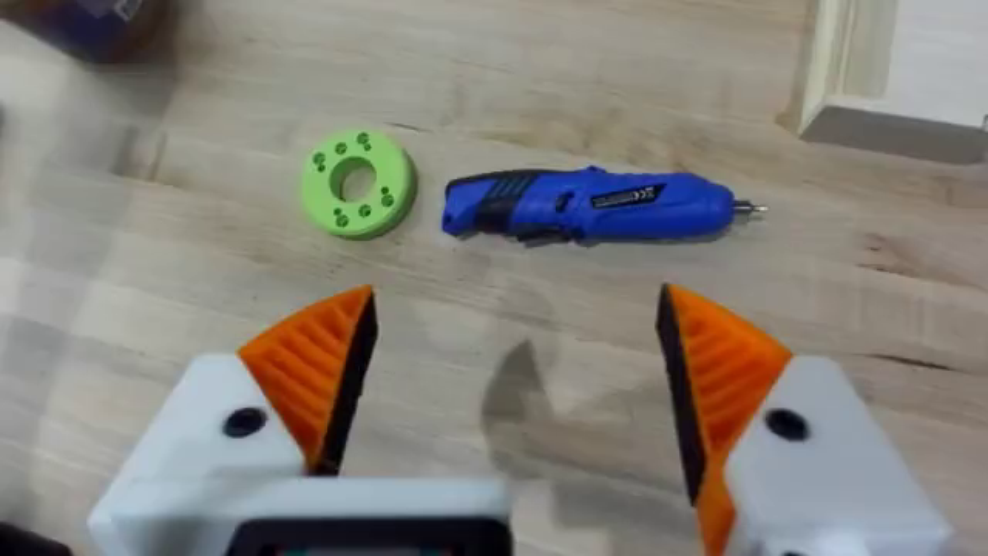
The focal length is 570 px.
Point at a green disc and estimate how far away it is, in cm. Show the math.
Location: (355, 218)
Endpoints: (319, 146), (397, 223)
Apparent span = sqrt((397 - 319)^2 + (223 - 146)^2) = 110 px
True span: about 9.0 cm
Depth = focal length * true span / apparent span = 570 * 9.0 / 110 = 46.6 cm
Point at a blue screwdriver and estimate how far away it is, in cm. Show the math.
Location: (533, 206)
Endpoints: (446, 204), (757, 204)
Apparent span = 757 - 446 = 311 px
True span: about 22.3 cm
Depth = focal length * true span / apparent span = 570 * 22.3 / 311 = 40.9 cm
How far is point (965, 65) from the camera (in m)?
0.364
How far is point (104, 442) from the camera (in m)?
0.443
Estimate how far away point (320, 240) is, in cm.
45.5
